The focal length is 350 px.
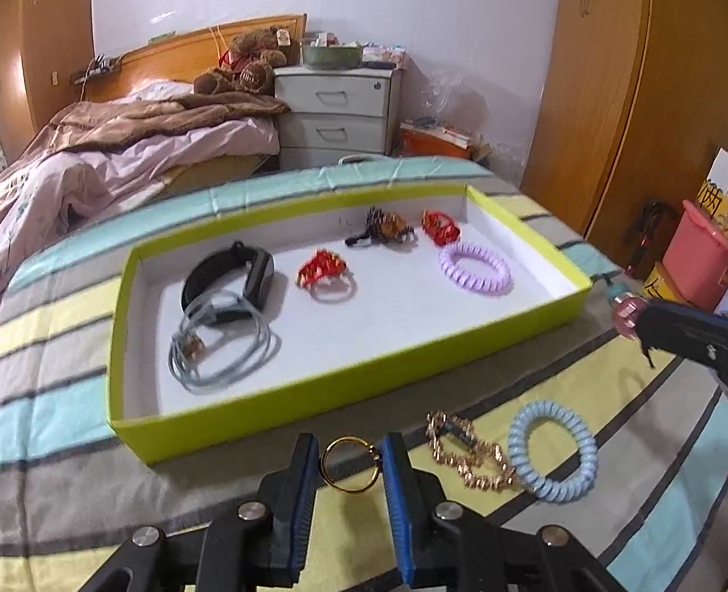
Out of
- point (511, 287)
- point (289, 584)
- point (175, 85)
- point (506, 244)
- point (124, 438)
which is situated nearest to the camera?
point (289, 584)

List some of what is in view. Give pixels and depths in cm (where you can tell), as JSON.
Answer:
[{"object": "striped bedspread", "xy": [70, 480], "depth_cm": 10.9}, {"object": "black band", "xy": [230, 285]}, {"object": "red hair clip", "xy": [322, 273], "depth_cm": 21.4}, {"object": "grey cable coil", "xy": [222, 348]}, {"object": "gold ring", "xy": [349, 464]}, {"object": "pink bead", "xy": [626, 309], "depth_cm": 12.5}]

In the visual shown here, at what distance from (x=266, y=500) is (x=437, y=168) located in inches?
16.09

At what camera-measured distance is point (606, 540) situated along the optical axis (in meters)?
0.106

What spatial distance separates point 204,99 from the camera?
39.86 inches

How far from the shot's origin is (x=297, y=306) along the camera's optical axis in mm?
208

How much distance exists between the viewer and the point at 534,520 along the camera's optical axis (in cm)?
11.9

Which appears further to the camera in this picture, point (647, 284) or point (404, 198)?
point (647, 284)

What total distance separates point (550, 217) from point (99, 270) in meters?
0.447

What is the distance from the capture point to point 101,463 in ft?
0.396

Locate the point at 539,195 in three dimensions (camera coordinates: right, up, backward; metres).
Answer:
(0.686, 0.419, -1.233)

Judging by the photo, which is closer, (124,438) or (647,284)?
(124,438)

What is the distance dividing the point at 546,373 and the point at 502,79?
5.096ft

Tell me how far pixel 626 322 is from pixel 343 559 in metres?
0.157

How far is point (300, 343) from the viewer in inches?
7.33

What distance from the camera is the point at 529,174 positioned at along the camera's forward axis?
1.406m

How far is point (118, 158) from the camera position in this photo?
645mm

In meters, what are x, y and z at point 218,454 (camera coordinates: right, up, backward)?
(-0.065, -0.069, -0.135)
